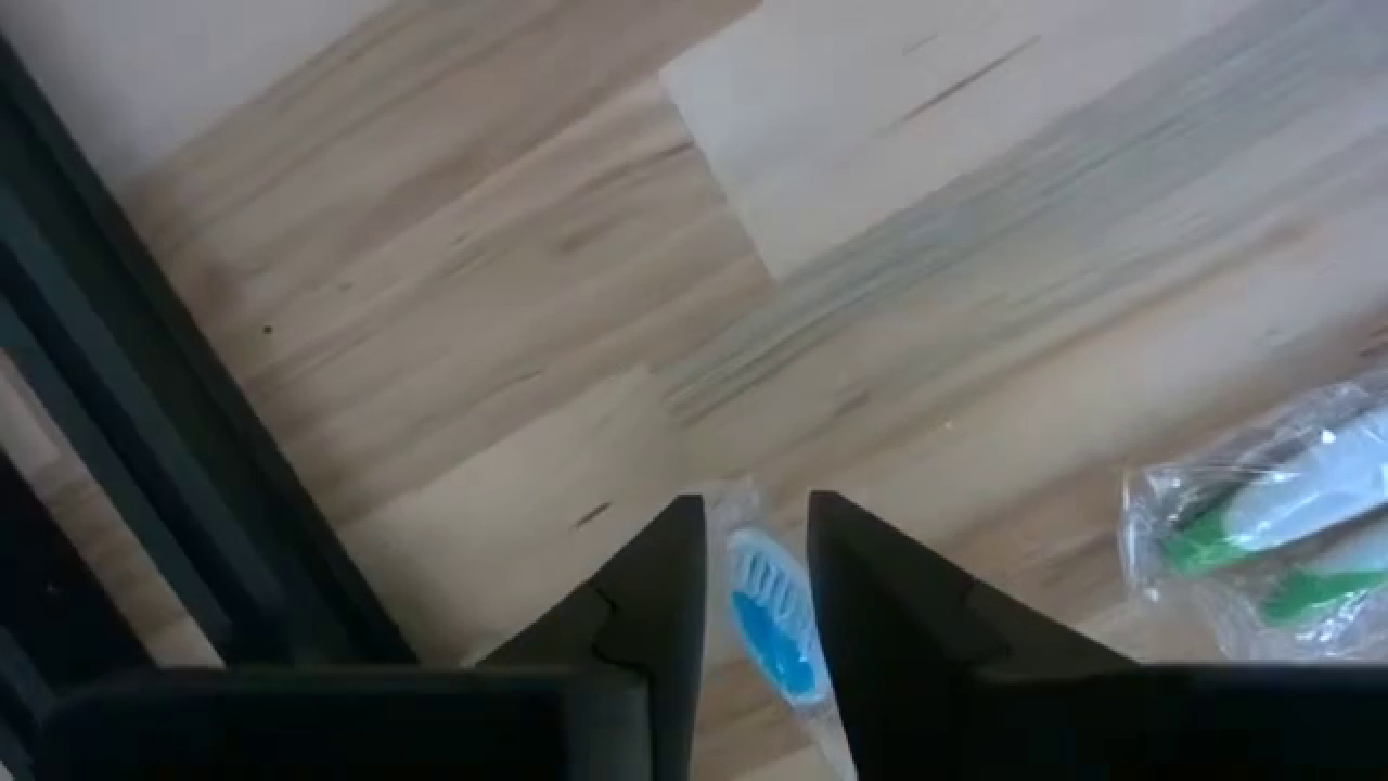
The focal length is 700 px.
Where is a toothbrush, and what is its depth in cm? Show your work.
Location: (1328, 487)
Opposite edges: (1271, 472), (1299, 538)
Size in pixels = sqrt((1299 - 1271)^2 + (538 - 472)^2) = 72 px
Physical size: about 1.3 cm
Distance from the camera = focal length * physical size / size in pixels = 700 * 1.3 / 72 = 12.6 cm
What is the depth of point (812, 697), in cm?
13.3
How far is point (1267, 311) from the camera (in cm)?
12.0
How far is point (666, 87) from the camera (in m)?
0.121
